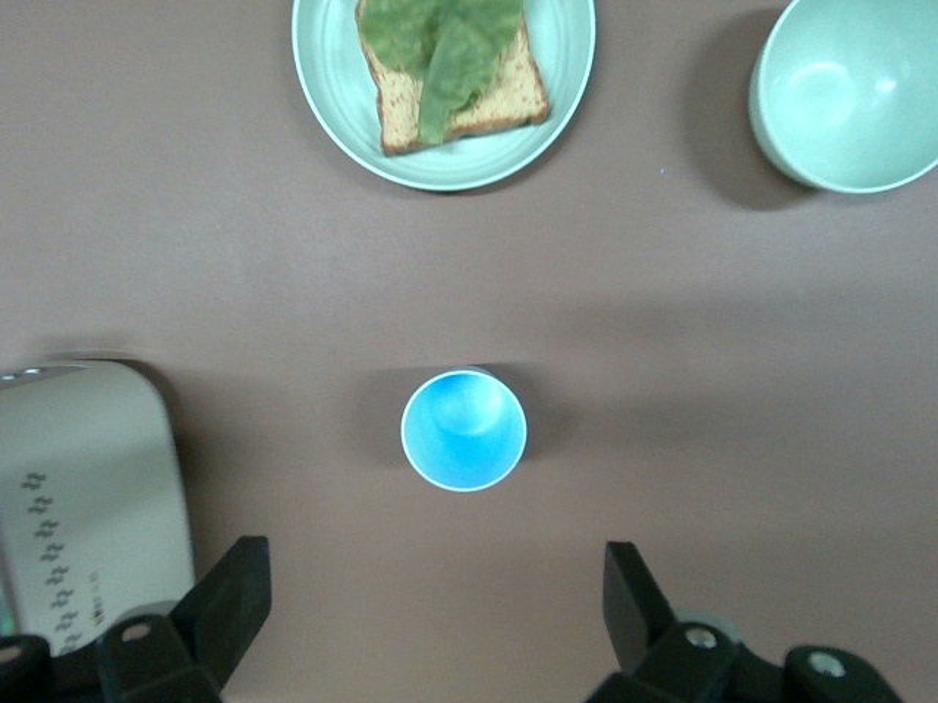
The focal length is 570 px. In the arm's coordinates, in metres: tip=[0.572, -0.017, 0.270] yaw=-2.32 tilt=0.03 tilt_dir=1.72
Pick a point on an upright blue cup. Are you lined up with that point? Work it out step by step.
Upright blue cup: pixel (465, 428)
Spot straight below the gripper: (466, 402)
Error right in the image ≈ -0.001 m
Error up in the image ≈ -0.020 m
Image right, in the arm's axes = (cos(yaw), sin(yaw)) = (cos(-2.32), sin(-2.32)) = (-0.681, -0.732)
Image up, in the arm's axes = (-sin(yaw), cos(yaw)) = (0.732, -0.681)
Move = error right × image right + error up × image up = -0.001 × (-0.681, -0.732) + (-0.020) × (0.732, -0.681) = (-0.014, 0.014) m
New position = tip + move = (0.572, -0.017) + (-0.014, 0.014) = (0.558, -0.003) m
Length of the move = √((-0.014)² + 0.014²) = 0.01980 m
Lined up (within 0.02 m)? 0.01980 < 0.02, so yes
